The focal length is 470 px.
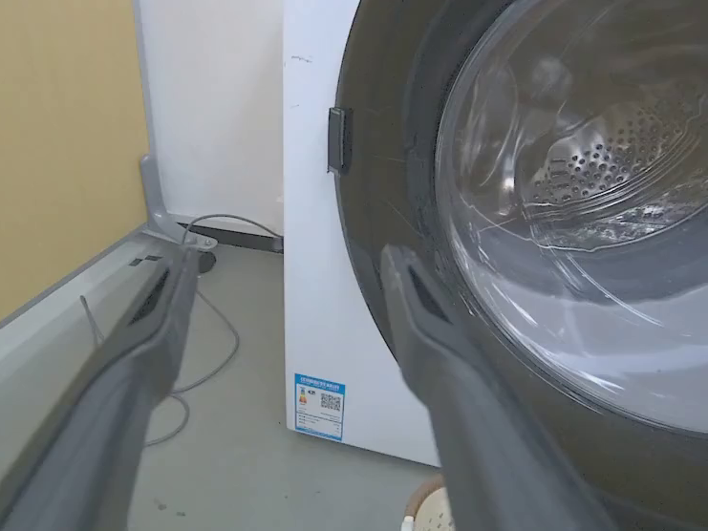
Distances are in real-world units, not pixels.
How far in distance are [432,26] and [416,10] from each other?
0.019 meters

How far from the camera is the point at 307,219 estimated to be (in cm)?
50.1

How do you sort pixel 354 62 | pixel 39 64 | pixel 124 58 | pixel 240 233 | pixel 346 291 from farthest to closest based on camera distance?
pixel 240 233
pixel 124 58
pixel 39 64
pixel 346 291
pixel 354 62

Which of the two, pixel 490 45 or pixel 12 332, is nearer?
pixel 490 45

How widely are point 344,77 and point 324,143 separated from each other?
0.238 ft

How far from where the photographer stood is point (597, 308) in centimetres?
50.5

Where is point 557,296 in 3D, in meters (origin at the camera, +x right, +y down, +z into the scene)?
(0.208, 0.031, 0.511)

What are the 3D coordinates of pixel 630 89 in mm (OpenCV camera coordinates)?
(242, -155, 423)

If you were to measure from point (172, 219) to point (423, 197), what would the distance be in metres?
0.869

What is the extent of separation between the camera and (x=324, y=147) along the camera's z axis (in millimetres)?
453

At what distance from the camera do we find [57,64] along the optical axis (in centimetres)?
78.0

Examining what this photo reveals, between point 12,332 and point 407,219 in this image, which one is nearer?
point 407,219

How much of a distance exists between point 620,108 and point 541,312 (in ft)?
0.699

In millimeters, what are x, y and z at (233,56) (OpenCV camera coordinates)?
(-262, -455, 965)

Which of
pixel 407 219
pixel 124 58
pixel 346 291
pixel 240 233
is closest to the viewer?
pixel 407 219

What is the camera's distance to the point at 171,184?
45.16 inches

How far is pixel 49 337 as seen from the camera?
86.8 centimetres

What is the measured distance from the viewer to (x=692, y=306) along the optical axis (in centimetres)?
48.3

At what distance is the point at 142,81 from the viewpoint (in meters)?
1.009

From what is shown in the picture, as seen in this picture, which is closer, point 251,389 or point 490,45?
point 490,45

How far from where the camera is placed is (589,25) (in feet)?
1.267

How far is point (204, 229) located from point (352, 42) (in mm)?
900

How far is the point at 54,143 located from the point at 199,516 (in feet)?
2.287
